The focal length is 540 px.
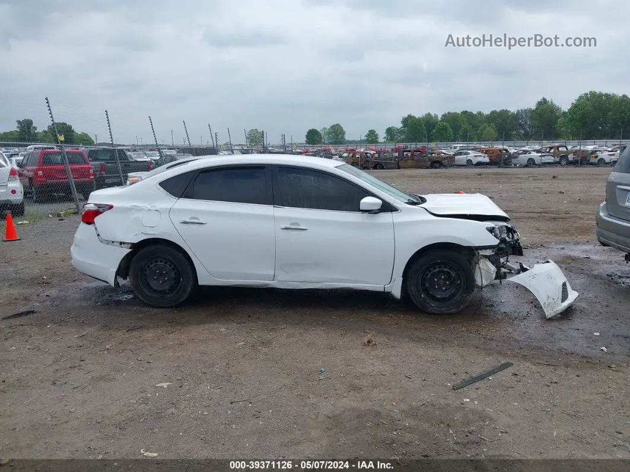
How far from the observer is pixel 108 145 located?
27031mm

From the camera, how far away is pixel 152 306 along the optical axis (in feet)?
19.9

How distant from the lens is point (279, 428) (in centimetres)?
356

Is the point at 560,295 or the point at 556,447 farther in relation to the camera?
the point at 560,295

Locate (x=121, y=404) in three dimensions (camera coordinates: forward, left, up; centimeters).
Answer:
(393, 139, -121)

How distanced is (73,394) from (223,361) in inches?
46.0

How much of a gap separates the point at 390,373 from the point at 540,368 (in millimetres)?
1228

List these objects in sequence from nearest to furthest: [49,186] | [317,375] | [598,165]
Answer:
[317,375], [49,186], [598,165]

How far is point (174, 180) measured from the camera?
6.01m

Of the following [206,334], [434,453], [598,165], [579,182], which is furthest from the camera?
[598,165]

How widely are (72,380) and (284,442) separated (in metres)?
1.97

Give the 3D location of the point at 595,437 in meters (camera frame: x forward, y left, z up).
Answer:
(3.40, -1.75, -1.26)

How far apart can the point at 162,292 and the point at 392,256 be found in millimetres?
2531

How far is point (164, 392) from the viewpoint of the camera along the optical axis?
407cm

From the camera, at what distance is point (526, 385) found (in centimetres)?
410

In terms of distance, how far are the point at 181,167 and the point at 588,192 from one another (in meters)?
16.2

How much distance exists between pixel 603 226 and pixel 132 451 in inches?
245

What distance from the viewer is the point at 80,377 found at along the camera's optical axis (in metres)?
4.38

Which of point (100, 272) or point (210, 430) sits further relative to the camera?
point (100, 272)

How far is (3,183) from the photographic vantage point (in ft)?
41.6

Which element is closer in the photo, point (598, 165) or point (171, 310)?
point (171, 310)

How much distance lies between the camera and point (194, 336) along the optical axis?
204 inches

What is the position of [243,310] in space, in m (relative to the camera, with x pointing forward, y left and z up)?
(5.95, 0.78, -0.82)
